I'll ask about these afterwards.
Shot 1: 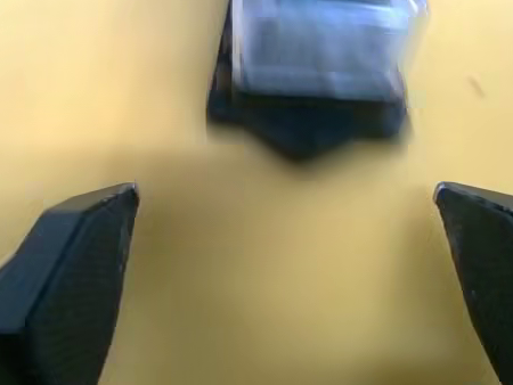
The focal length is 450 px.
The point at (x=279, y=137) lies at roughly 11.4 centimeters from the camera.
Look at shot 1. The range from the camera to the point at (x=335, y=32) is 10.2 centimeters.
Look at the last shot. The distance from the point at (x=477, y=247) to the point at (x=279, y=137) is 5.1 centimeters.
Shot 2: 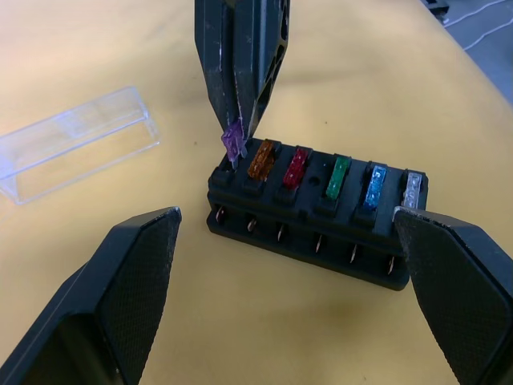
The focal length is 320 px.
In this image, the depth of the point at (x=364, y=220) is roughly 12.2 centimeters.
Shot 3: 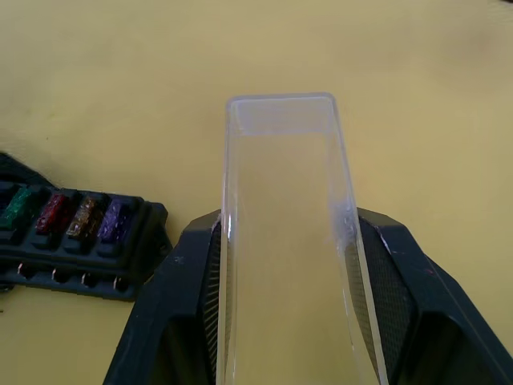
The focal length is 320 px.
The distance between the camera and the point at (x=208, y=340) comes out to 6.2 centimeters.
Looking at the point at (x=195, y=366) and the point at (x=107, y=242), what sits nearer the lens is the point at (x=195, y=366).
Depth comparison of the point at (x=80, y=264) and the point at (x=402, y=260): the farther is the point at (x=80, y=264).
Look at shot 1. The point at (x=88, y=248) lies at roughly 7.2 centimeters from the camera.
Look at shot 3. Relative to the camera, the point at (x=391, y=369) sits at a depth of 6.4 centimeters.
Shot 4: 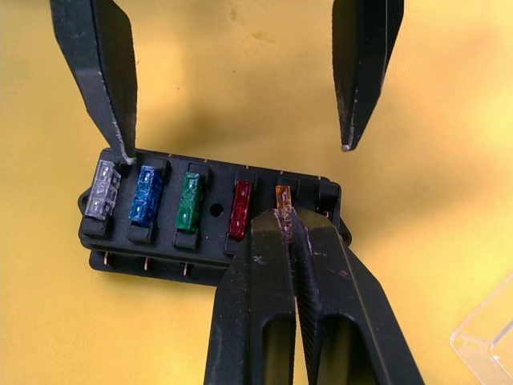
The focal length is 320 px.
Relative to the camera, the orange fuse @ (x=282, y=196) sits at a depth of 10.5 centimeters.
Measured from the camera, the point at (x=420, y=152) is 15.0 centimeters away.
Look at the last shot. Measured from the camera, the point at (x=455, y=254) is 13.7 centimeters away.
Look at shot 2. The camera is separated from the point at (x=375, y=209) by 12.5 centimeters.
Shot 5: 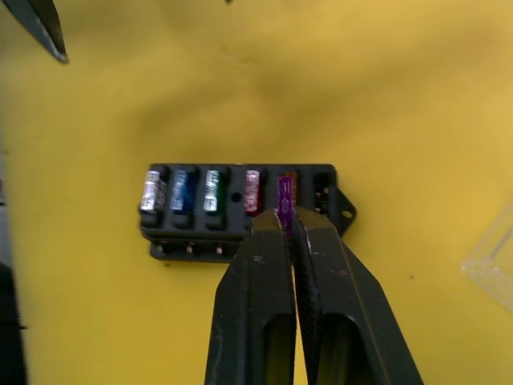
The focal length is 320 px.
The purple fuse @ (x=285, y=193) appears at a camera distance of 10.7 centimeters.
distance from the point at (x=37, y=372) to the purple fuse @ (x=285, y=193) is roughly 15.2 centimeters
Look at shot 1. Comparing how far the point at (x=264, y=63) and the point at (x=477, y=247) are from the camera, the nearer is the point at (x=477, y=247).
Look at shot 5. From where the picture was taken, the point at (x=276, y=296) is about 6.0 centimeters away.
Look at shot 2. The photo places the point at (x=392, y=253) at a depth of 12.3 centimeters.
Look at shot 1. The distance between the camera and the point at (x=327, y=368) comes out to 8.8 centimeters.
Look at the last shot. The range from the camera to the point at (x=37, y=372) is 15.1 centimeters.
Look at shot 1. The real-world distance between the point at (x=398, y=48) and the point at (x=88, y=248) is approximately 8.1 centimeters.
